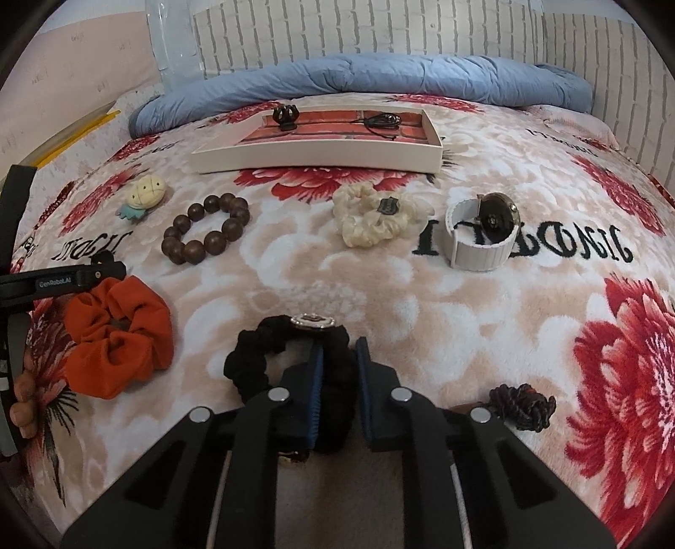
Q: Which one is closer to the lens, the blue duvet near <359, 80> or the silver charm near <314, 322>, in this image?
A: the silver charm
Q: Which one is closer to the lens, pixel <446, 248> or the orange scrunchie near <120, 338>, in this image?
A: the orange scrunchie near <120, 338>
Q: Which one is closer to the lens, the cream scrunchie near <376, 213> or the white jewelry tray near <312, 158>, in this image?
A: the cream scrunchie
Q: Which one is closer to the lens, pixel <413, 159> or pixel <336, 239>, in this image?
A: pixel <336, 239>
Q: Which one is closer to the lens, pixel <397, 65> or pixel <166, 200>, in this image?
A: pixel <166, 200>
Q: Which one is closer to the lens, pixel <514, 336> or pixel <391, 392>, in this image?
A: pixel <391, 392>
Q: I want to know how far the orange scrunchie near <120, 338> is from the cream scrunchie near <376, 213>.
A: 190 millimetres
